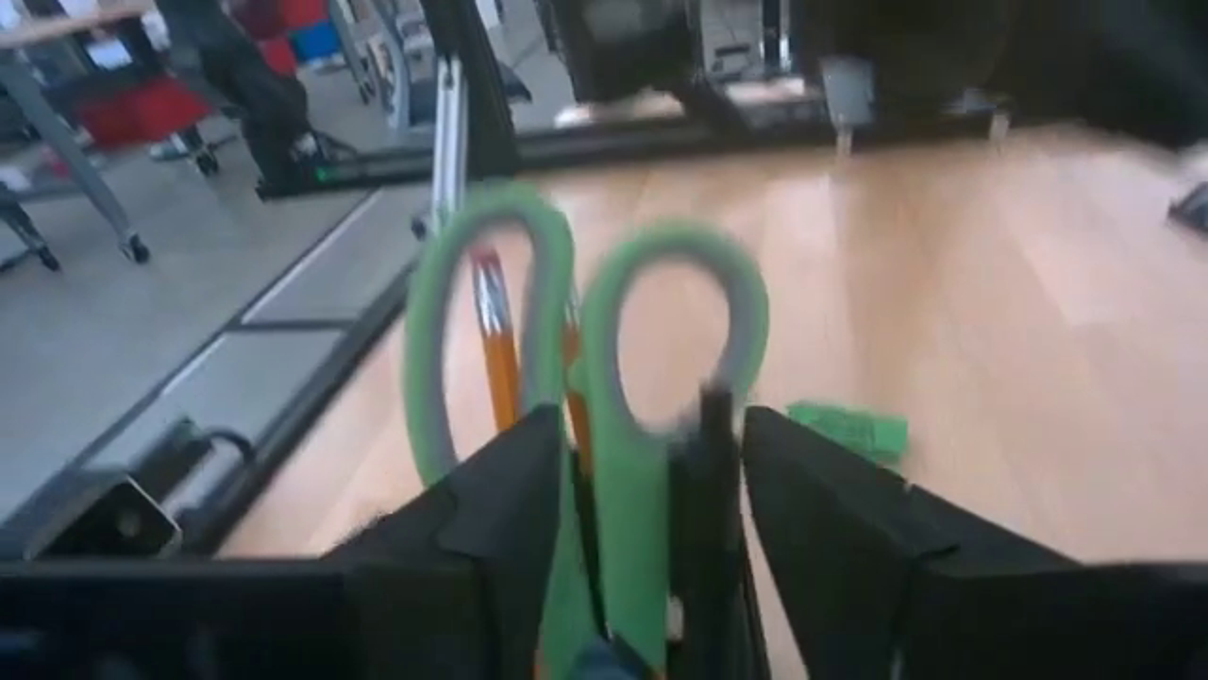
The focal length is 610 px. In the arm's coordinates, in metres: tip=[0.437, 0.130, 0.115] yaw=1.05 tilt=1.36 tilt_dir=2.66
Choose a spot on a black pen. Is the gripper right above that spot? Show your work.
Black pen: pixel (712, 473)
Going straight down, the gripper lands at: (671, 474)
Error right in the image ~ 0.008 m
Error up in the image ~ -0.001 m
Image right, in the arm's axes = (cos(yaw), sin(yaw)) = (cos(1.05), sin(1.05)) = (0.498, 0.867)
Image up, in the arm's axes = (-sin(yaw), cos(yaw)) = (-0.867, 0.498)
Move = error right * image right + error up * image up = 0.008 * (0.498, 0.867) + (-0.001) * (-0.867, 0.498) = (0.005, 0.006) m
New position = tip + move = (0.437, 0.130) + (0.005, 0.006) = (0.442, 0.136) m
Length of the move = sqrt(0.005**2 + 0.006**2) = 0.008 m
Lined up (within 0.02 m)? 0.008 < 0.02, so yes
